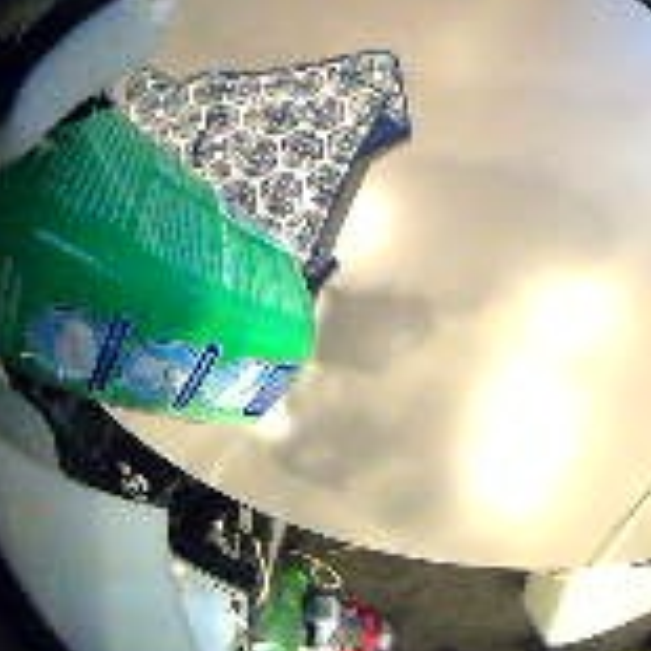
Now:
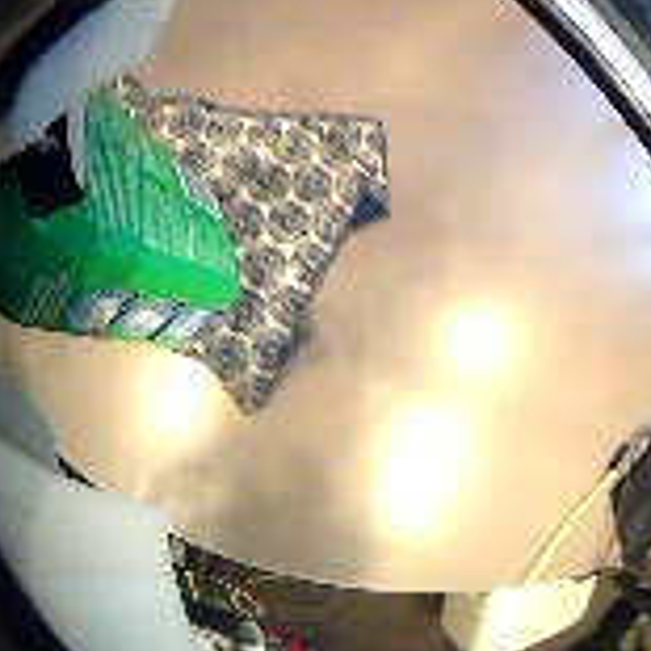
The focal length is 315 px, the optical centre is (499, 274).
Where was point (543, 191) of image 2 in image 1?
[592, 101]
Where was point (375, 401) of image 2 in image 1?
[410, 335]
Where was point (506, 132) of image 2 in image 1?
[537, 46]
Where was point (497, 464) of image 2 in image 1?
[562, 416]
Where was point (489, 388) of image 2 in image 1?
[546, 323]
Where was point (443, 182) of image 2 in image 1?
[470, 100]
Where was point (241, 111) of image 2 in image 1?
[261, 71]
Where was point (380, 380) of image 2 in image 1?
[414, 311]
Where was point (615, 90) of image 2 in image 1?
out of view
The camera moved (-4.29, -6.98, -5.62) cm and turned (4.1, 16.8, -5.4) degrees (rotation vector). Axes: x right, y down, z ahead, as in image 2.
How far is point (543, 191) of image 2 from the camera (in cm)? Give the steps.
Match in image 1: (592, 101)
Lens distortion: too large to triangulate
Depth ~ 48.9 cm
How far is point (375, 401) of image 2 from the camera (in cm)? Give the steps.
Match in image 1: (410, 335)
Lens distortion: too large to triangulate
Depth ~ 31.5 cm
